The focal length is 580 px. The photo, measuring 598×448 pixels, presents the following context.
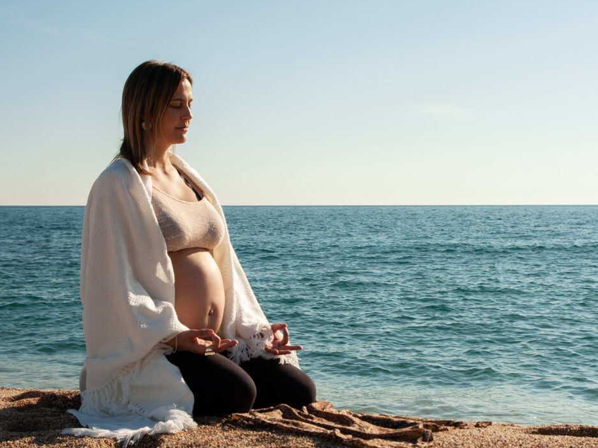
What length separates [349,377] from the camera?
23.0 feet

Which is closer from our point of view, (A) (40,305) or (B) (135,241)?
(B) (135,241)

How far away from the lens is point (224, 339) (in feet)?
10.9

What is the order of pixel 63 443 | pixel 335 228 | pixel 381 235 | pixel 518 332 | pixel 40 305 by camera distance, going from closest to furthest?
pixel 63 443, pixel 518 332, pixel 40 305, pixel 381 235, pixel 335 228

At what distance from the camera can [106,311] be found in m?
3.07

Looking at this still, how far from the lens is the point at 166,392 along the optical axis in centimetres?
306

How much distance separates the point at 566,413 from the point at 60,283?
44.9 feet

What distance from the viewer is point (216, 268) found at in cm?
355

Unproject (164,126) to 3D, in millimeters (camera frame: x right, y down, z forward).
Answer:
(-766, -558, 3303)

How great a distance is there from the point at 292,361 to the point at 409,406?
9.25 ft

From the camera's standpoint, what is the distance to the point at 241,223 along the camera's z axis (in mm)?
66095

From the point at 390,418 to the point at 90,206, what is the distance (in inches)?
82.0

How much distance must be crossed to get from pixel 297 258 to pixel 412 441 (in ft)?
70.0

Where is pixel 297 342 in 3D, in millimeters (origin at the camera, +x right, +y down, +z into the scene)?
(-21, 1847, 9009)

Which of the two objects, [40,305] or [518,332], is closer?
[518,332]

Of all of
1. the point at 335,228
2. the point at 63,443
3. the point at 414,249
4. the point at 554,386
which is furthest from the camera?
the point at 335,228

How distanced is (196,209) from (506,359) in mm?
6012

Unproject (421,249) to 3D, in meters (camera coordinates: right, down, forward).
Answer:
(5.95, 1.24, 28.27)

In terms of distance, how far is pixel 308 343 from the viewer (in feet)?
29.2

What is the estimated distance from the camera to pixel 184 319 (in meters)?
3.32

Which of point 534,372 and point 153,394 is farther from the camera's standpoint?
point 534,372

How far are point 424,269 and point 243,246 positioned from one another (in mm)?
13916

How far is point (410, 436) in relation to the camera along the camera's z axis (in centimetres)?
297
